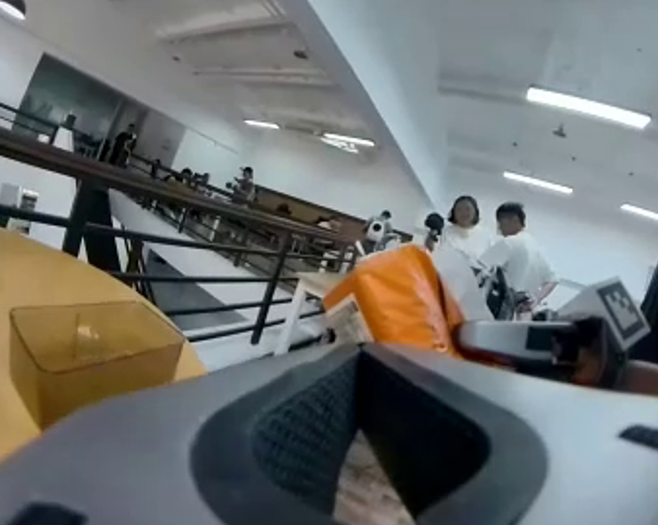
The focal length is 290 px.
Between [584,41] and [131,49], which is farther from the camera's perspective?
[131,49]

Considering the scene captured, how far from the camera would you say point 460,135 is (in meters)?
3.90

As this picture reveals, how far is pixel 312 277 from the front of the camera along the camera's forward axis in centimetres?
155.3

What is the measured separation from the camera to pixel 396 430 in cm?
9.4

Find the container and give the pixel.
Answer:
[92,358]

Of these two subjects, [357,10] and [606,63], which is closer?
[357,10]

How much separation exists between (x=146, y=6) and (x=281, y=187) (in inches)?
154.62

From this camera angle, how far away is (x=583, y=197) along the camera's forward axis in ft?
13.11

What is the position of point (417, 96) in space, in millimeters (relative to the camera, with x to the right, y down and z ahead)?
(877, -1643, 2525)

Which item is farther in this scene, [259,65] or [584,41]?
[259,65]

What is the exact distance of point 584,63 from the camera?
5.764 feet

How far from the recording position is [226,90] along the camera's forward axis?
507.4 centimetres

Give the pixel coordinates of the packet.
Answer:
[403,296]

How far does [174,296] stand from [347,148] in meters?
3.82

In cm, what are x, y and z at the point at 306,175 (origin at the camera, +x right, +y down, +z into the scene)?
(-44.8, -165.1, 546.5)

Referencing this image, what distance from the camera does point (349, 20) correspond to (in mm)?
1273

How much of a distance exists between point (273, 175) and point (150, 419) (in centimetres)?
586.7

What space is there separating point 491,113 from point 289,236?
3.17 metres

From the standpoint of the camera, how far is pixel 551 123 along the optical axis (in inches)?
108.17
